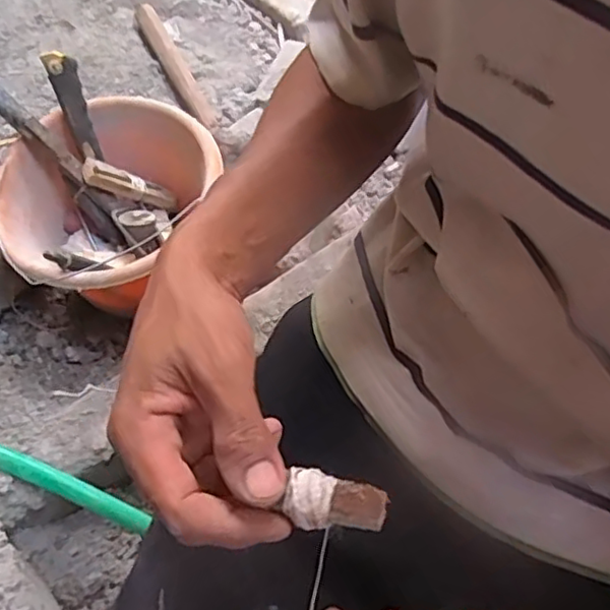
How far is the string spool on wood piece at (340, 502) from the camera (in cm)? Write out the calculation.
Edges: (284, 491), (384, 521)
Physical size across the view ≈ 4.4 cm
Size in pixels = sqrt((384 - 284)^2 + (521 - 491)^2) = 104 px
Focal length ≈ 650 px
Depth = focal length * physical size / size in pixels = 650 * 4.4 / 104 = 27.5 cm
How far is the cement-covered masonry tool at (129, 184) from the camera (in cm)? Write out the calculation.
Edges: (81, 168), (176, 203)
Physical size across the view ≈ 12.3 cm
Size in pixels = sqrt((176 - 81)^2 + (203 - 168)^2) = 101 px
Depth = focal length * physical size / size in pixels = 650 * 12.3 / 101 = 79.2 cm
